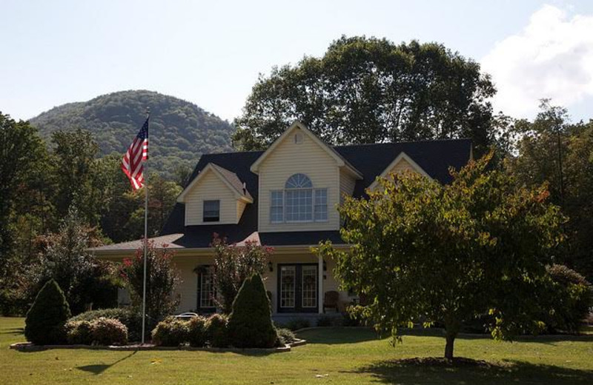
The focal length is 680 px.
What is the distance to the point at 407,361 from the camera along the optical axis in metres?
15.8

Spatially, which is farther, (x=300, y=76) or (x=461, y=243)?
(x=300, y=76)

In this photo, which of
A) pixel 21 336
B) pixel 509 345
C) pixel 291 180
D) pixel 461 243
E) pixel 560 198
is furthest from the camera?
pixel 560 198

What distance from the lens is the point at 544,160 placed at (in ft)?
122

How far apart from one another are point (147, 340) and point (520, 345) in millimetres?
10664

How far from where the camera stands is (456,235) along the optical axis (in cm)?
1414

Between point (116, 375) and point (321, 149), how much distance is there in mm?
18924

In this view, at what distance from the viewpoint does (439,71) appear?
2015 inches

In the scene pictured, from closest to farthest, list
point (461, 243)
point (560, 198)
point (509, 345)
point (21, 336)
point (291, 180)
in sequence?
point (461, 243) → point (509, 345) → point (21, 336) → point (291, 180) → point (560, 198)

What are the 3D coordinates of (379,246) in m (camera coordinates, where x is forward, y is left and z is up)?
(14.99, -1.83, -1.20)

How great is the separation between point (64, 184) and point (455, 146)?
1406 inches

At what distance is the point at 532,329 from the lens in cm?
1471

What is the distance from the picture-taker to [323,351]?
1773 centimetres

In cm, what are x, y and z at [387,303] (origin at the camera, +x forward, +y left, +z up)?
(1511, -201, -247)

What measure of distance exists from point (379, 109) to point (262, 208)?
2285 centimetres

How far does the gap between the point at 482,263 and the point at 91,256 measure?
17.7 metres

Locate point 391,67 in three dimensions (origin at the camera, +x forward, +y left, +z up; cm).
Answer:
(5103, -713, 941)

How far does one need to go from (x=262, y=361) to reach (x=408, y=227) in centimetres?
437

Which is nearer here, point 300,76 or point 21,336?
point 21,336

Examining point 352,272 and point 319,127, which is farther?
point 319,127

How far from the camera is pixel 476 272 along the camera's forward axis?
14781 mm

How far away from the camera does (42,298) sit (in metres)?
19.1

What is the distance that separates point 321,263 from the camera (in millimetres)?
25969
